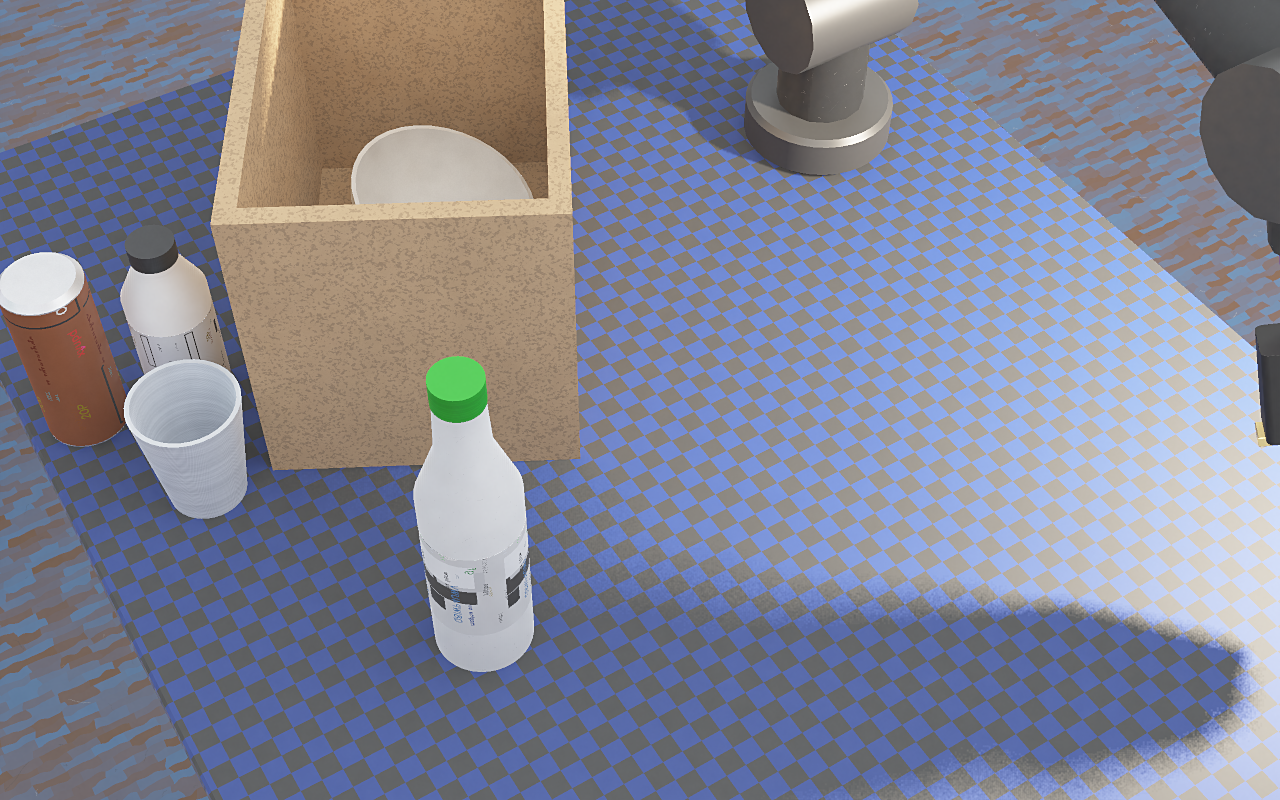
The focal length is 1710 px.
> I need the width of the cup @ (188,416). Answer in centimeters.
6.3 cm.
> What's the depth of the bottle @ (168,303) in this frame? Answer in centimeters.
106.0 cm.
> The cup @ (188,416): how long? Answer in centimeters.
9.9 cm.
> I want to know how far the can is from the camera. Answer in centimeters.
104.9 cm.
